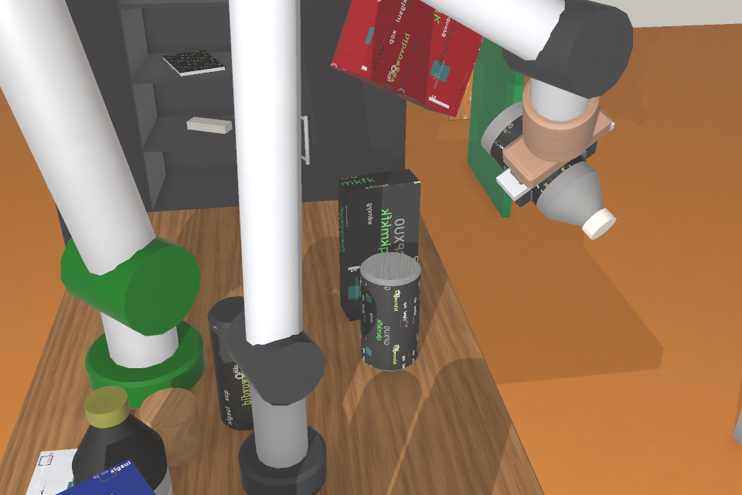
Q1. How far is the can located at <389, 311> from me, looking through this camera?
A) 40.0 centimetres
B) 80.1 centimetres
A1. B) 80.1 centimetres

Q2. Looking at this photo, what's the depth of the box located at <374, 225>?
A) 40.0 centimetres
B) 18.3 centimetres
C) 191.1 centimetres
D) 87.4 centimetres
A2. D) 87.4 centimetres

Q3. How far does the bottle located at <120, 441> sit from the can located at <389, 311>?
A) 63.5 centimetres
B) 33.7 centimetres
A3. B) 33.7 centimetres

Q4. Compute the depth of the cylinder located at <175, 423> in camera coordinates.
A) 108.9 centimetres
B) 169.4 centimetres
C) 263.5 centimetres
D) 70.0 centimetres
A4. D) 70.0 centimetres

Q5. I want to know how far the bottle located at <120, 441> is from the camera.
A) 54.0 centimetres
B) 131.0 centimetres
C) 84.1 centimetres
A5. A) 54.0 centimetres

